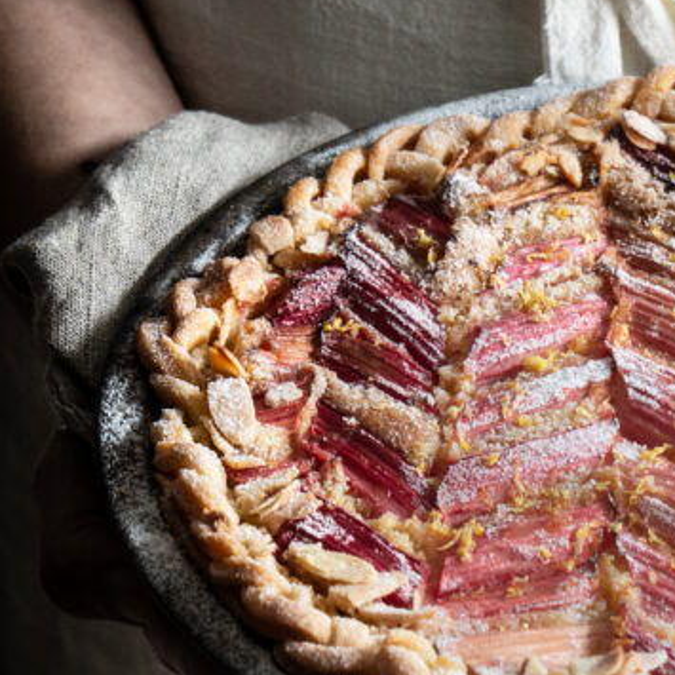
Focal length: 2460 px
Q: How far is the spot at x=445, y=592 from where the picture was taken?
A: roughly 65 centimetres
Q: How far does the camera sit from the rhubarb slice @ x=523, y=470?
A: roughly 68 centimetres
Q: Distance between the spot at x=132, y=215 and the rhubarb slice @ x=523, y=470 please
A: roughly 15 centimetres
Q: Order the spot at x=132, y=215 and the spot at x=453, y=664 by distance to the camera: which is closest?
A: the spot at x=453, y=664
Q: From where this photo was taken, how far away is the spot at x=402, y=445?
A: roughly 68 centimetres
